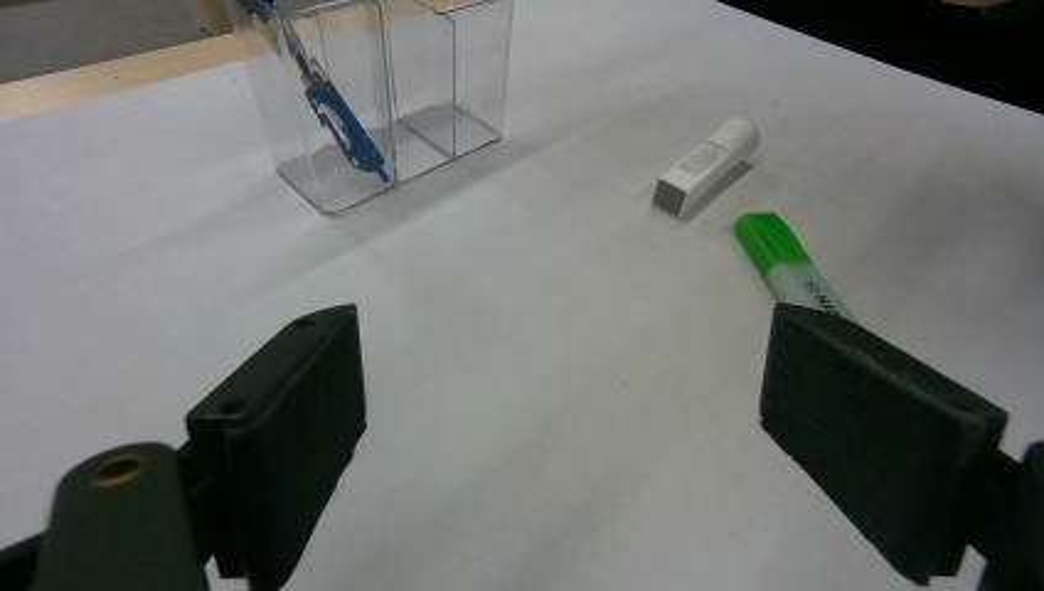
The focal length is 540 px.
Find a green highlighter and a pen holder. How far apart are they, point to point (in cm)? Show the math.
Green highlighter: pixel (799, 286), depth ≈ 25.0 cm
Pen holder: pixel (377, 72), depth ≈ 24.3 cm
Difference across the image ≈ 21.9 cm
Depth difference = 25.0 - 24.3 = 0.7 cm
Total distance = sqrt(difference across the image^2 + depth difference^2) = sqrt(21.9^2 + 0.7^2) = 21.9 cm
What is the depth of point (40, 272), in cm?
23.5
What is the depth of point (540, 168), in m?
0.32
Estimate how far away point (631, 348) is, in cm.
23.6
